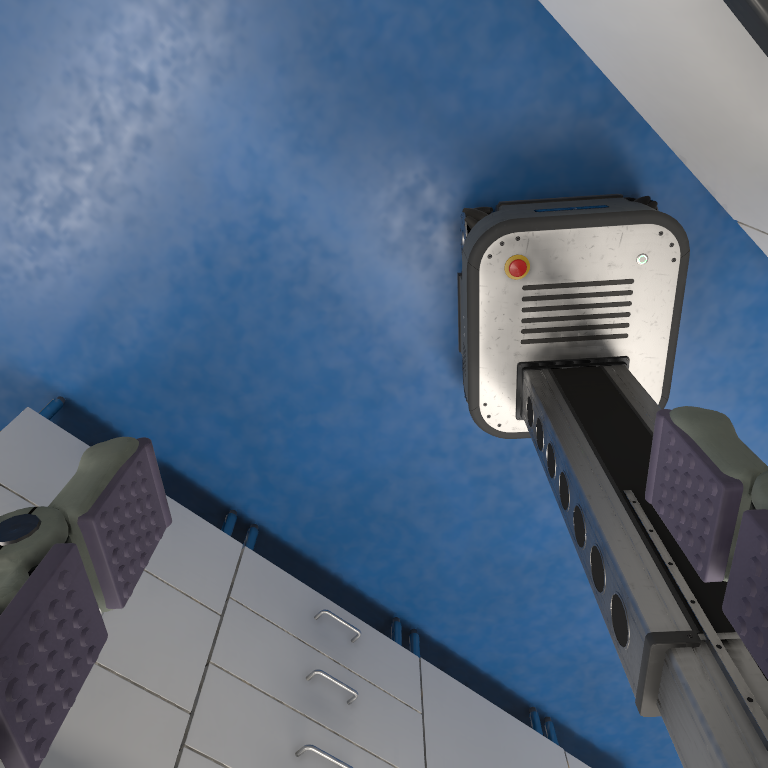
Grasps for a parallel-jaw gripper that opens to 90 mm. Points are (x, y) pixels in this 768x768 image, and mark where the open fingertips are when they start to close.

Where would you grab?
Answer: [[504, 276], [530, 258]]

